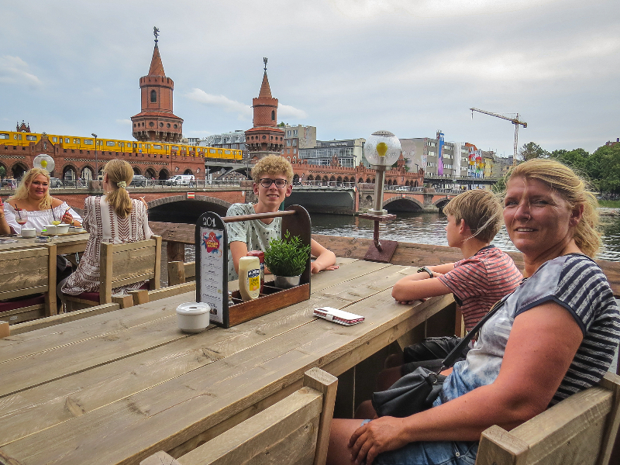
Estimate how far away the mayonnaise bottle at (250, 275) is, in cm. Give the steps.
Edges: (249, 256), (248, 300)
Actual size ≈ 15.2 cm
Size in the image = √((249 - 248)² + (300 - 256)²) = 44 px
Focal length ≈ 430 px
Distance = focal length × actual size / size in the image = 430 × 15.2 / 44 = 148.5 cm
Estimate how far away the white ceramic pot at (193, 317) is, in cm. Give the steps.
Edges: (176, 315), (209, 315)
Actual size ≈ 10.3 cm
Size in the image = 209 - 176 = 33 px
Distance = focal length × actual size / size in the image = 430 × 10.3 / 33 = 134.2 cm
